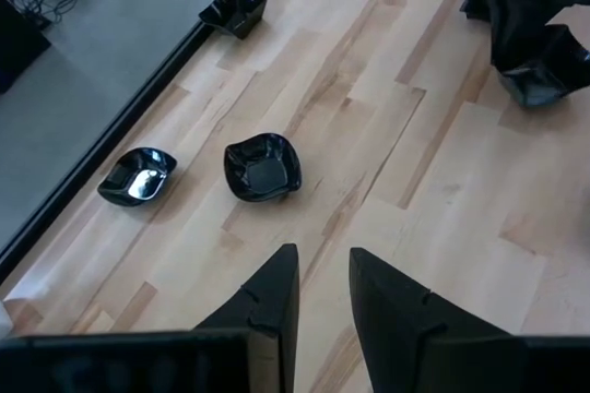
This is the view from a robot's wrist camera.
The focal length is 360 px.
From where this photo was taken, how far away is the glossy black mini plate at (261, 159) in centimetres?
The camera is 42.3 centimeters from the glossy black mini plate at (261, 159).
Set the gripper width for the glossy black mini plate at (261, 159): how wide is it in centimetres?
Something like 8.6 centimeters.
